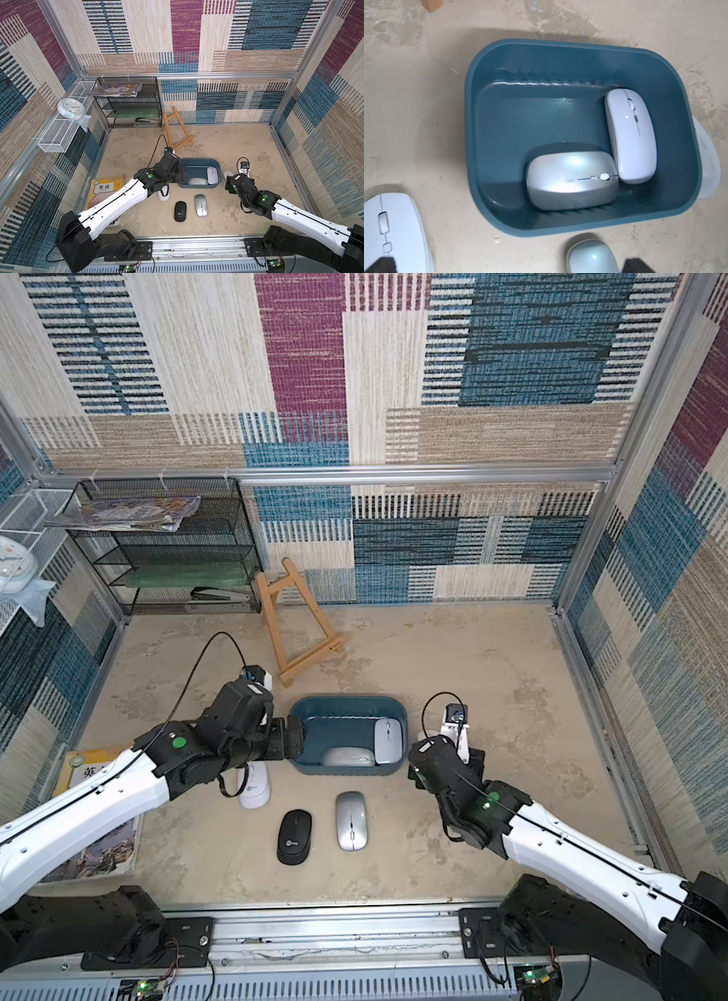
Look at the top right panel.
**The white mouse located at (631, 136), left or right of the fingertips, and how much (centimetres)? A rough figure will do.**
right 14

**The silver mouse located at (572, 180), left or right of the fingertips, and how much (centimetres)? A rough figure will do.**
right 6

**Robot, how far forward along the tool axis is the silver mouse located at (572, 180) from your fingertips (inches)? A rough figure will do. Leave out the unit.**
6

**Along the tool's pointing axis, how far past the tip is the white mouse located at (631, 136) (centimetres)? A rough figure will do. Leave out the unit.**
19

